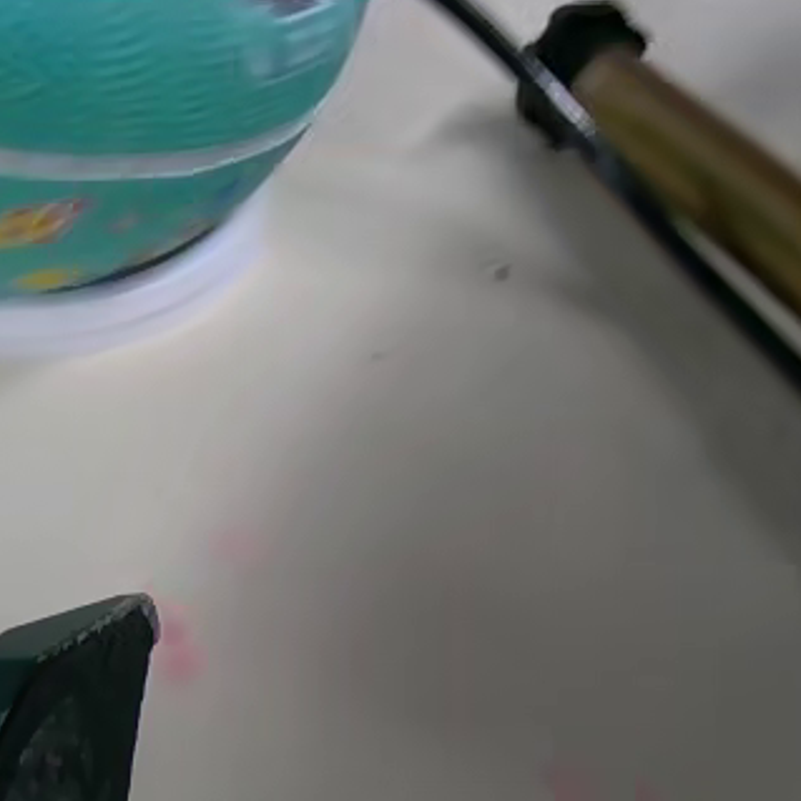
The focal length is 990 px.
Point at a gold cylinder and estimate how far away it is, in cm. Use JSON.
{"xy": [799, 242], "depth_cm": 23.4}
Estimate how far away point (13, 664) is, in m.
0.072
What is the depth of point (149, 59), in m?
0.164
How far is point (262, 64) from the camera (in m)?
0.188
